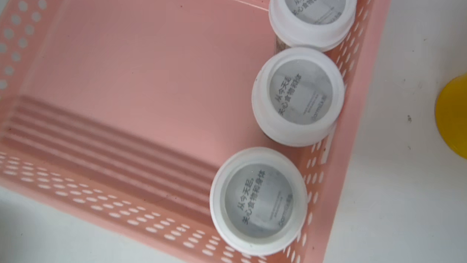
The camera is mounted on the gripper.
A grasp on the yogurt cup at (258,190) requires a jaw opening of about 6.8 centimetres.
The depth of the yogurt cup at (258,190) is 18.5 centimetres.
